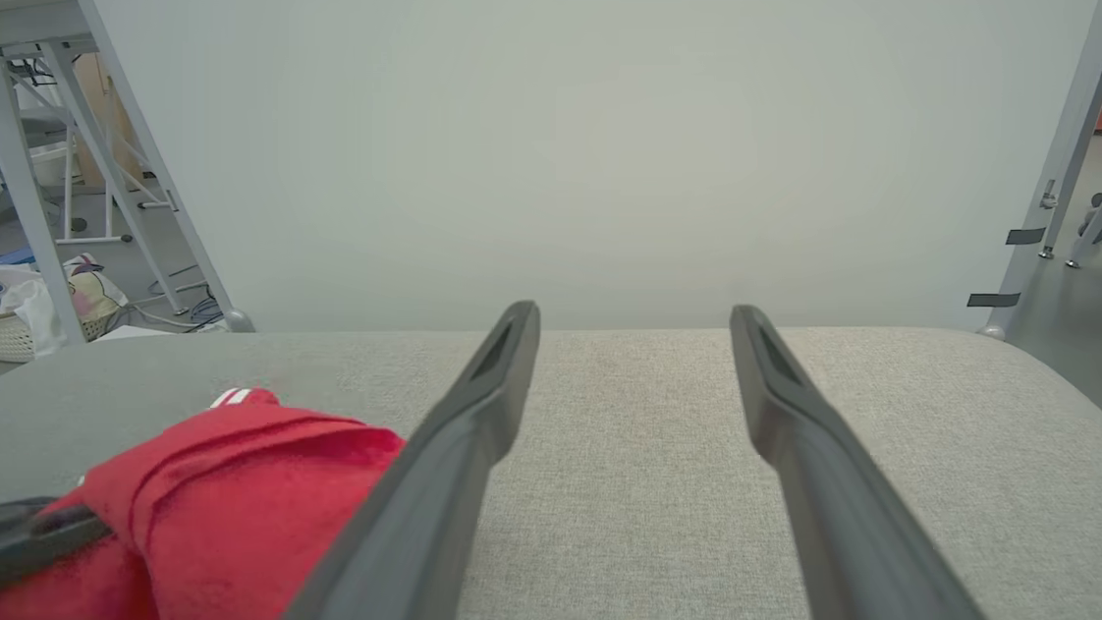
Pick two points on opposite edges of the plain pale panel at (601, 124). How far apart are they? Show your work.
Actual span: about 115.8 cm
Edge pixels: (150, 124), (1056, 124)
Apparent span = 1056 - 150 = 906 px
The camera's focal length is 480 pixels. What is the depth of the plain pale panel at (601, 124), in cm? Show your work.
Depth = focal length * actual span / apparent span = 480 * 115.8 / 906 = 61.4 cm
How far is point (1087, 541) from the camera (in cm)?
26.3
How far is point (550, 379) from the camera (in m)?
0.410
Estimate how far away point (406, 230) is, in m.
0.680
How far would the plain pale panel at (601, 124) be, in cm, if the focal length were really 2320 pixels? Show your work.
Depth = focal length * actual span / apparent span = 2320 * 115.8 / 906 = 296.5 cm
